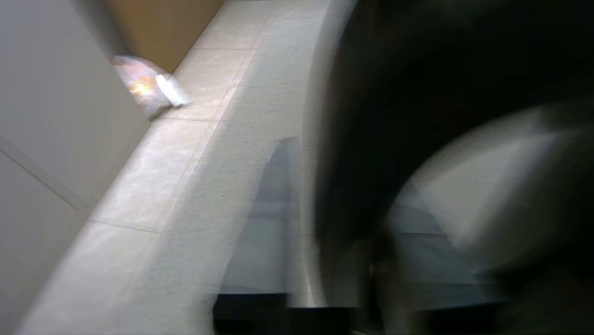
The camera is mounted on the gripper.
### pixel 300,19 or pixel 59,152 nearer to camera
Pixel 300,19.

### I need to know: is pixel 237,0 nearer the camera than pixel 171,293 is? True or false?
False.

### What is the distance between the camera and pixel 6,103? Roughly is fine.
101 cm.

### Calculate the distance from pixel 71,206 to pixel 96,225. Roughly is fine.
14 cm.

